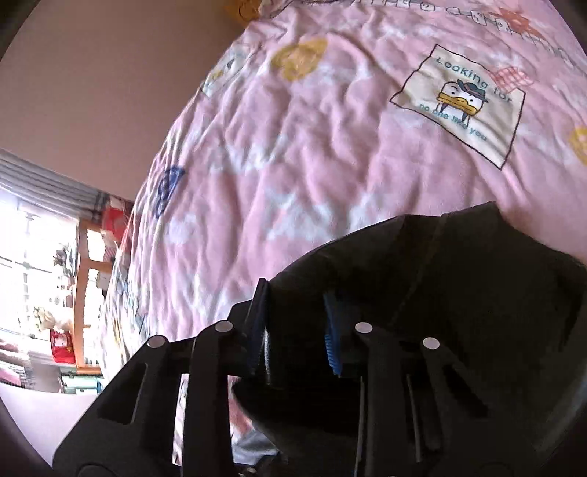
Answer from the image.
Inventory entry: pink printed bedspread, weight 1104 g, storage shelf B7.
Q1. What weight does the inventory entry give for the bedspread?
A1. 1104 g

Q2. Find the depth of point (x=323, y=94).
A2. 29.4 cm

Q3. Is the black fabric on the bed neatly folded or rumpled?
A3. It is rumpled, lying in a loose heap on the bed.

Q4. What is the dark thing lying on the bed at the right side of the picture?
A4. It is a black piece of fabric that looks like a garment.

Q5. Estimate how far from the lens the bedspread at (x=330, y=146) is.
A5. 26.9 cm

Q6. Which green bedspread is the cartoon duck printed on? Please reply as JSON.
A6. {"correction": "The bedspread is not green", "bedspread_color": "pink", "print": "cartoon duck"}

